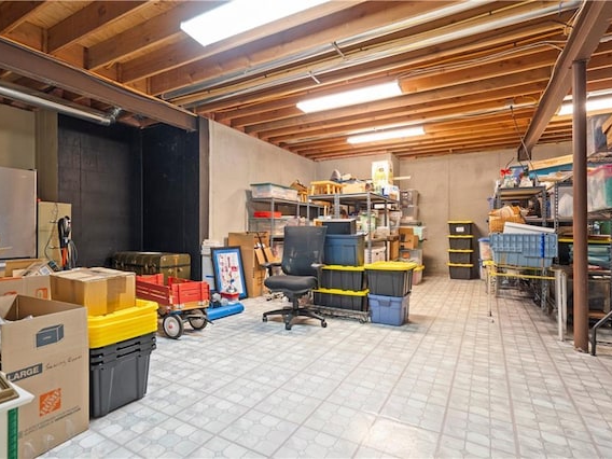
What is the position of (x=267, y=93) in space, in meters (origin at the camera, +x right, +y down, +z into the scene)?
(-0.53, -1.87, 4.40)

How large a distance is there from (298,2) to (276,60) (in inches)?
43.8

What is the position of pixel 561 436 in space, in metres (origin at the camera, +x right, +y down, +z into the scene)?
(1.35, 1.10, 1.69)

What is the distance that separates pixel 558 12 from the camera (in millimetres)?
2637

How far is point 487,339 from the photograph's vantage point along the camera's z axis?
3199 mm

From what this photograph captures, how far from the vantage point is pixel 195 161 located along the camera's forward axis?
4.98 meters

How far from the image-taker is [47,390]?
5.15 ft

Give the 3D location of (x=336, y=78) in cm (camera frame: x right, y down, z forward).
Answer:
(38, -185, 392)

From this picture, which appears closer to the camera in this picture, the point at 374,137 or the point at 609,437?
the point at 609,437

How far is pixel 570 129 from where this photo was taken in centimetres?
596

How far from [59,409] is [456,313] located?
165 inches

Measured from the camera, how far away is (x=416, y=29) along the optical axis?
10.0ft

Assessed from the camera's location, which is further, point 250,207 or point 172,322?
point 250,207

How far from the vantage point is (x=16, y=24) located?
280 centimetres

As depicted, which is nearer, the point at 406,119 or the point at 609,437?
the point at 609,437

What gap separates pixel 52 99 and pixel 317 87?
11.1 ft

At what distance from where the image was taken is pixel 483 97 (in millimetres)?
4512

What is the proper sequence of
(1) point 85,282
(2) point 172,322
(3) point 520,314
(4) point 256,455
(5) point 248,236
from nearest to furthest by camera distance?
(4) point 256,455
(1) point 85,282
(2) point 172,322
(3) point 520,314
(5) point 248,236

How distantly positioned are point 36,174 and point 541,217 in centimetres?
741

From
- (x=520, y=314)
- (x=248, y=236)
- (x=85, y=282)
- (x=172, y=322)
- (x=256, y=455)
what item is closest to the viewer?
(x=256, y=455)

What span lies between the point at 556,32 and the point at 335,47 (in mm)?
2148

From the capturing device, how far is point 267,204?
6477 mm

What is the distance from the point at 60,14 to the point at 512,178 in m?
6.14
